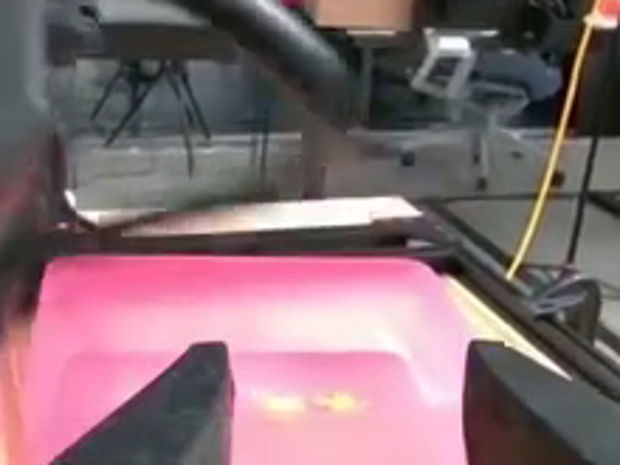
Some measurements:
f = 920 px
depth of the spot at pixel (54, 381)
Answer in centimetres.
Answer: 56.8 centimeters
Out of the spot at pixel (477, 449) and the spot at pixel (333, 449), which is closer in?
Answer: the spot at pixel (477, 449)
Please compare the spot at pixel (209, 302) and the spot at pixel (466, 297) and say which is nearer to the camera.
Answer: the spot at pixel (209, 302)
Estimate depth: the spot at pixel (618, 252). Answer in centimetres.
Answer: 319.1 centimeters
Does the spot at pixel (339, 18) fall at a range of less than 600 centimeters from the camera?
Answer: yep
